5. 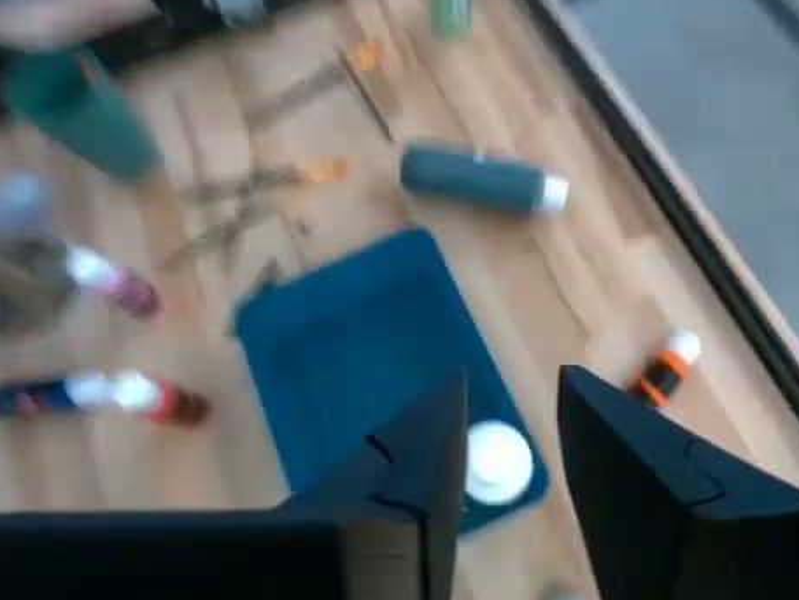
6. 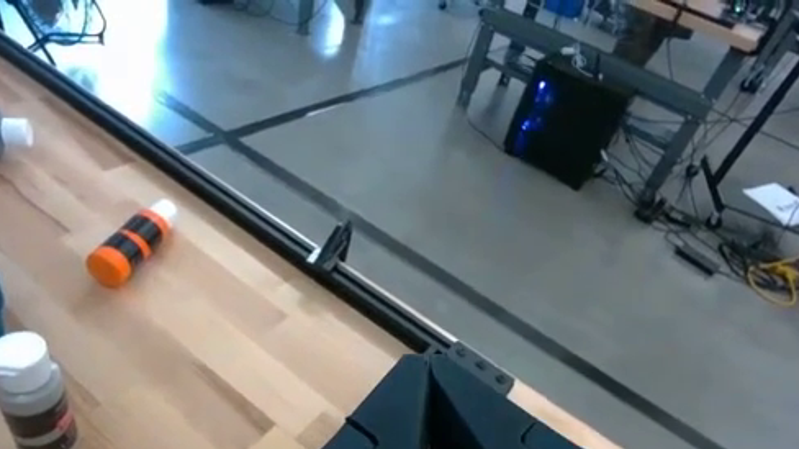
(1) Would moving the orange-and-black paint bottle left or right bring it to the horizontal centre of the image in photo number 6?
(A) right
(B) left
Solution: A
